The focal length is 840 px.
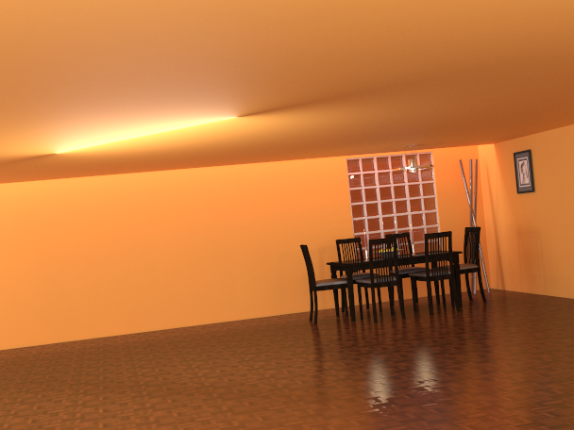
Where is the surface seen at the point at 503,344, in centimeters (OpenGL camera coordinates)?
(158, -95, -605)

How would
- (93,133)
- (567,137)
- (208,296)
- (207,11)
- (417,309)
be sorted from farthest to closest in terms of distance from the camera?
(208,296), (417,309), (567,137), (93,133), (207,11)

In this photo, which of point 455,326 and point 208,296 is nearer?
point 455,326

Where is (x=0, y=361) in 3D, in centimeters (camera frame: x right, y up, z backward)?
(-270, -139, -795)

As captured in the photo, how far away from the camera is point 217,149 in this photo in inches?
279

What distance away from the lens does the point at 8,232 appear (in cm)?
891

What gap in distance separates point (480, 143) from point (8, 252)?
5292 mm

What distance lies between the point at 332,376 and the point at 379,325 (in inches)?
91.3

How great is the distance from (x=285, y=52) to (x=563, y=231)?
584 cm

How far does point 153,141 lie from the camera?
6.05m

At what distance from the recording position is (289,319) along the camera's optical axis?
29.6ft

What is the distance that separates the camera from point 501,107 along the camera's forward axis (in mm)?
5949

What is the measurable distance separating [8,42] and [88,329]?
6.68m

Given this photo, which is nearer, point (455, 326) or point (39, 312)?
point (455, 326)

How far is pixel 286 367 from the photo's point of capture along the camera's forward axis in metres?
6.04

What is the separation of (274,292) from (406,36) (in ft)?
21.3

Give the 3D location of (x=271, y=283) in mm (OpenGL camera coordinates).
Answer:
(-176, -778, -9498)

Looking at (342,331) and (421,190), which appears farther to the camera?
(421,190)

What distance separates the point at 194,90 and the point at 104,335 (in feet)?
18.4

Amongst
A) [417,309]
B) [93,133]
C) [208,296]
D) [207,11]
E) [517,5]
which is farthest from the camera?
[208,296]

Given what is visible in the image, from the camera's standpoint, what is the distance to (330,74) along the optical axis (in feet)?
12.8

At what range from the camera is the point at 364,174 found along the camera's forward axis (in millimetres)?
9798

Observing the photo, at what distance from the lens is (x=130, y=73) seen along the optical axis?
135 inches
